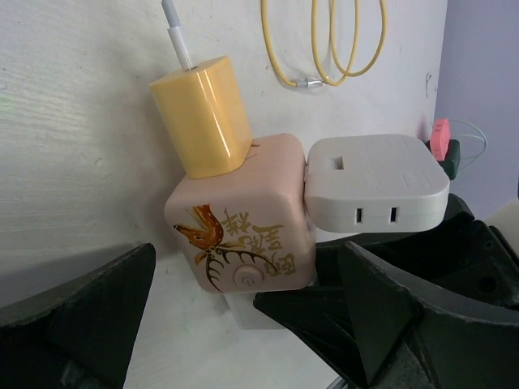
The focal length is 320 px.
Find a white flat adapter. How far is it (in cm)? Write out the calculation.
Location: (377, 182)
Edges: (306, 183), (449, 183)
Size in pixels = 449 − 306 = 143 px
Actual size ≈ 5.3 cm
Depth = focal length × actual size / size in pixels = 320 × 5.3 / 143 = 11.9 cm
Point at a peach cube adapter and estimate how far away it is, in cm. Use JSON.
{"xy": [244, 235], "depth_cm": 12.8}
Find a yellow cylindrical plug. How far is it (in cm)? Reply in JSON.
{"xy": [203, 113], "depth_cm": 11.9}
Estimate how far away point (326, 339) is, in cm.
17.7
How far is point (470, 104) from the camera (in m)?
0.664
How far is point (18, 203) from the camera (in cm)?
11.6
